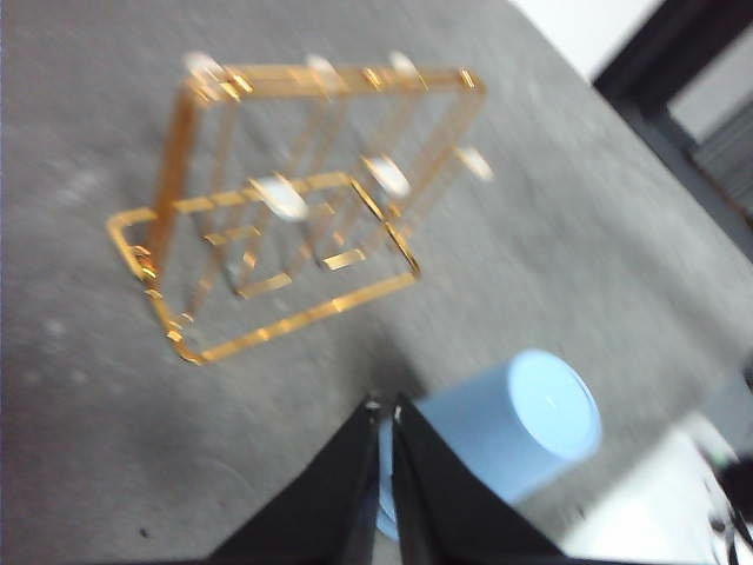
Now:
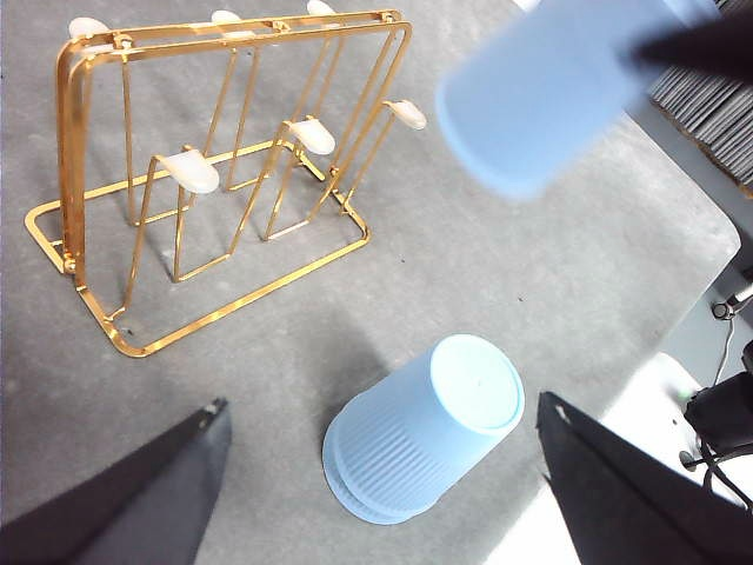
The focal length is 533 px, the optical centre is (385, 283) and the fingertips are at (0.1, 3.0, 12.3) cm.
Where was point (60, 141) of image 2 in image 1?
[164, 159]
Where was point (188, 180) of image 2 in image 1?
[277, 205]
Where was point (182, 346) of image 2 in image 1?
[237, 357]
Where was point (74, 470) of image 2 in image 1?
[127, 463]
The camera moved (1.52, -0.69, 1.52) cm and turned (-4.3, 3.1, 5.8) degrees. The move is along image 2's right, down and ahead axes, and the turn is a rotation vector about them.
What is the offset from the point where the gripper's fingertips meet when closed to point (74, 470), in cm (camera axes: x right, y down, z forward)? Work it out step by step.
Same point in image 1: (127, 463)
Lens distortion: small
Corrected for the turn = (127, 463) rotated by (4.3, -3.1, -5.8) degrees = (115, 450)
Disparity in x = 115 - 74 = 41 px
Pixels from centre = 115 - 385 = -270 px
Depth = (focal length * move right - pixels from centre * move ahead) / disparity = (533 * 1.52 - (-270) * 1.52) / 41 = (810.16 - (-410.4)) / 41 = 1220.56 / 41 = 29.8 cm
Right of the camera ~ -17.2 cm
Down from the camera ~ 10.4 cm
From the fingertips = (right, down, depth) - fingertips = (-17.2, 10.4, 29.8) - (0.1, 3.0, 12.3) = (-17.3, 7.4, 17.5) cm
Would the fingertips close on that exact spot? no
